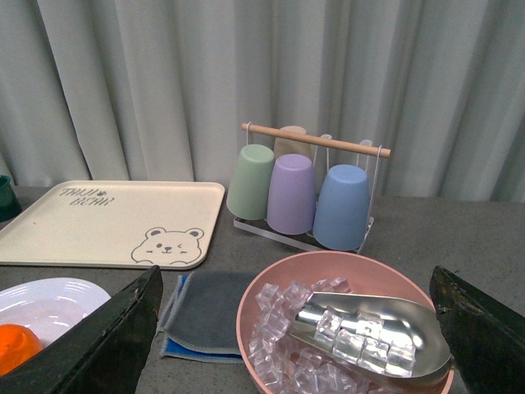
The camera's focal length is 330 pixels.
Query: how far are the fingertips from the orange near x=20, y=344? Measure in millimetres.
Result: About 382 millimetres.
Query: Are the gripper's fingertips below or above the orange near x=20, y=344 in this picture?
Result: In the picture, the gripper's fingertips are above the orange near x=20, y=344.
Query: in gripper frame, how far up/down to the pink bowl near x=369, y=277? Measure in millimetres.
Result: Move the gripper 200 millimetres down.
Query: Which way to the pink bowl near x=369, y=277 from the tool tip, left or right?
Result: Right, I think.
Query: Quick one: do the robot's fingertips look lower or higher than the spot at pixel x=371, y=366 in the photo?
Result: In the photo, the robot's fingertips appear higher than the spot at pixel x=371, y=366.
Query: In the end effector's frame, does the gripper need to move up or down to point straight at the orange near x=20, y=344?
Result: The gripper should go down.
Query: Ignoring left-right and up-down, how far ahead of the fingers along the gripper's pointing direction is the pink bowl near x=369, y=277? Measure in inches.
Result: I'd say 8.4 inches.
